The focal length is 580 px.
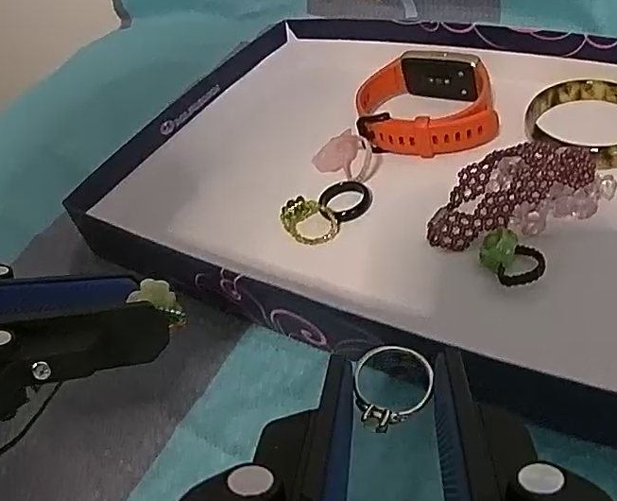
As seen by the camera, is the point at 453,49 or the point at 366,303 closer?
the point at 366,303

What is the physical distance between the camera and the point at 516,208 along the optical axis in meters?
0.195

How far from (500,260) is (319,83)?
0.182 meters

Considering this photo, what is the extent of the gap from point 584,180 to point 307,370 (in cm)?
11.7

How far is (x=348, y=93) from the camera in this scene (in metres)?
0.311

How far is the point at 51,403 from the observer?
0.216m

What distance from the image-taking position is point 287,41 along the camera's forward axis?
0.350 metres

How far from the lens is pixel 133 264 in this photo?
0.814 ft

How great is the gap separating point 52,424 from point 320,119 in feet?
0.649

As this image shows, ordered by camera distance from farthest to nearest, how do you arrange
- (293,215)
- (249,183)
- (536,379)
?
(249,183) → (293,215) → (536,379)

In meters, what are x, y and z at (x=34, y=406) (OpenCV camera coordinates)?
(-0.115, 0.065, 0.216)

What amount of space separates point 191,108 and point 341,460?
0.827 ft

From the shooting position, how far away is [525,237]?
203 millimetres

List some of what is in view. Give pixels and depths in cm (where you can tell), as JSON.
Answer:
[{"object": "silver ring", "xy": [392, 388]}, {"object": "tray", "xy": [236, 303], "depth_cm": 20.6}]

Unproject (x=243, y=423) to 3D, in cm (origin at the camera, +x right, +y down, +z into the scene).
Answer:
(-2.2, 5.7, 18.5)

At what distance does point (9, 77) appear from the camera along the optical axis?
3.320 feet

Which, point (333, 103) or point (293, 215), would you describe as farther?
point (333, 103)

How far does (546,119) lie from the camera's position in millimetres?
247
